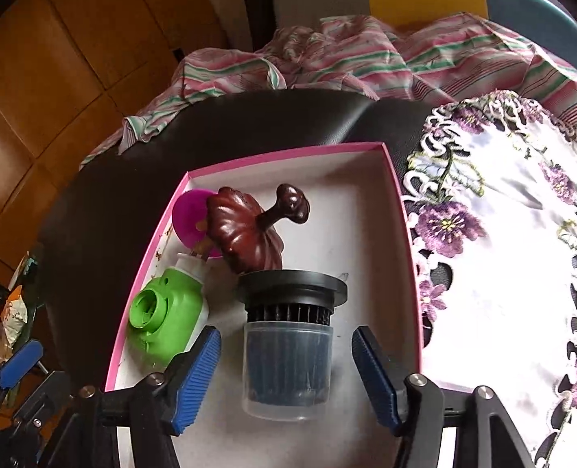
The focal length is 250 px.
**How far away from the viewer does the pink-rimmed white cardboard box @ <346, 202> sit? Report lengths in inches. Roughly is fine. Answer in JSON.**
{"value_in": 7}

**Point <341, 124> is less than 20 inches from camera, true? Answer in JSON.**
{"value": true}

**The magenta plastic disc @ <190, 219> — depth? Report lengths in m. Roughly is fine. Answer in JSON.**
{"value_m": 0.18}

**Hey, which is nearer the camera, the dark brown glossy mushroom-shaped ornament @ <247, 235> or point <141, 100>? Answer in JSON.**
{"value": "dark brown glossy mushroom-shaped ornament @ <247, 235>"}

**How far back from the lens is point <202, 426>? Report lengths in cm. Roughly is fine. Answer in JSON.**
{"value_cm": 11}

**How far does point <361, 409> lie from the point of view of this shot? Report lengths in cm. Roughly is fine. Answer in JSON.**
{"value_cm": 10}

